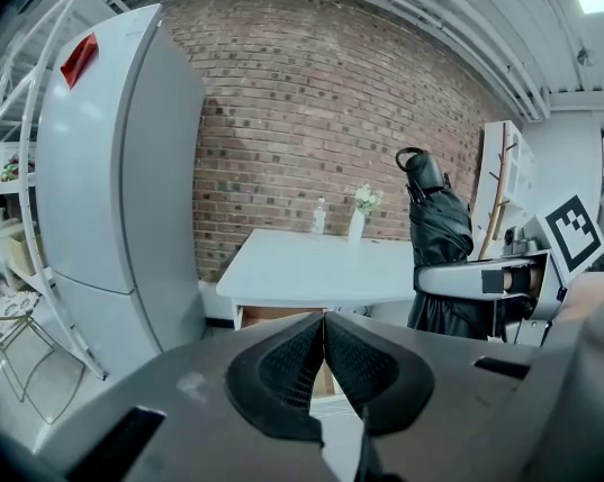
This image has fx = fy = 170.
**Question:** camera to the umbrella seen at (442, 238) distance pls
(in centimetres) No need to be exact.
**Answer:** approx. 13 cm

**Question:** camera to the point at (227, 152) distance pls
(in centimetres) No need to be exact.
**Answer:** approx. 80 cm

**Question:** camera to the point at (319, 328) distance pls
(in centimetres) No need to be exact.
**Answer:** approx. 10 cm

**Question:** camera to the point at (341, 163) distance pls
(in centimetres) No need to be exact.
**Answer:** approx. 89 cm

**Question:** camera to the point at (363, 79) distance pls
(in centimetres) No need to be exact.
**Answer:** approx. 72 cm

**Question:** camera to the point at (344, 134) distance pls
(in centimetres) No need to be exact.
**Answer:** approx. 84 cm

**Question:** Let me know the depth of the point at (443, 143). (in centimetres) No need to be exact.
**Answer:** approx. 90 cm

